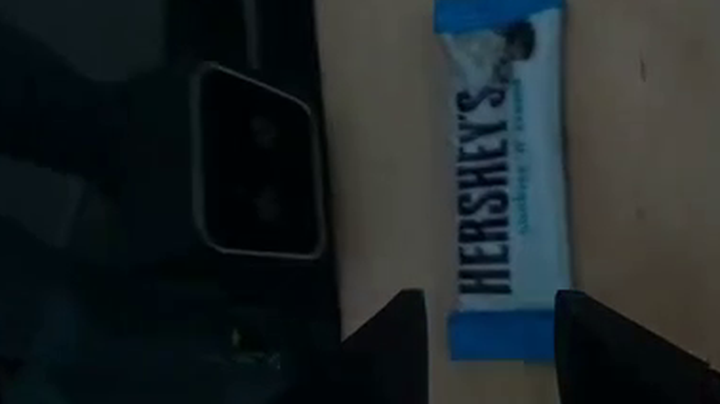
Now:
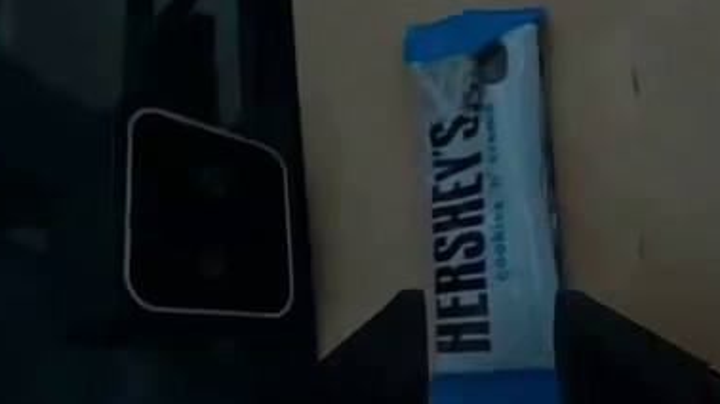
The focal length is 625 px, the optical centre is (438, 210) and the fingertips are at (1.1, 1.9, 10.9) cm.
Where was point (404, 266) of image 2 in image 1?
[426, 224]
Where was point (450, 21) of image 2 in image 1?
out of view
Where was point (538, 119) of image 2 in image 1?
[557, 97]
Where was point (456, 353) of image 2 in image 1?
[478, 294]
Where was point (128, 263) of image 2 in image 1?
[201, 207]
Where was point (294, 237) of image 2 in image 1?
[322, 189]
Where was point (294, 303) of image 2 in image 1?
[324, 250]
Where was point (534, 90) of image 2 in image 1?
[555, 71]
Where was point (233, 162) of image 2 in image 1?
[276, 116]
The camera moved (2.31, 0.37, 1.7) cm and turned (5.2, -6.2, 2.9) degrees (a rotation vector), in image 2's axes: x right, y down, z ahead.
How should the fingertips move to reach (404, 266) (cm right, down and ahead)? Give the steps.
Same point in image 1: (426, 224)
Lens distortion: small
Corrected for the turn = (426, 224) rotated by (-5.2, 6.2, -2.9) degrees = (496, 280)
Disparity in x = 496 - 404 = 92 px
Pixels from centre = 496 - 438 = 58 px
Depth = (focal length * move right - pixels from centre * move ahead) / disparity = (625 * 2.31 - 58 * 1.7) / 92 = (1443.75 - 98.6) / 92 = 1345.15 / 92 = 14.6 cm
Right of the camera = (x - centre x) * depth / focal length = (404 - 438) * 14.6 / 625 = -0.8 cm
Down from the camera = (y - centre y) * depth / focal length = (266 - 210) * 14.6 / 625 = 1.3 cm
From the fingertips = (right, down, depth) - fingertips = (-0.8, 1.3, 14.6) - (1.1, 1.9, 10.9) = (-1.9, -0.6, 3.7) cm
Would the fingertips close on that exact spot? no
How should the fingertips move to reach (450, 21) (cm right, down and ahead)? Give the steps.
Same point in image 1: out of view, so can't triangulate
Estimated depth: about 14.5 cm
Right of the camera = (x - centre x) * depth / focal length = (450 - 438) * 14.5 / 625 = 0.3 cm
Down from the camera = (y - centre y) * depth / focal length = (21 - 210) * 14.5 / 625 = -4.4 cm
From the fingertips = (right, down, depth) - fingertips = (0.3, -4.4, 14.5) - (1.1, 1.9, 10.9) = (-0.8, -6.3, 3.6) cm
Would the fingertips close on that exact spot? no
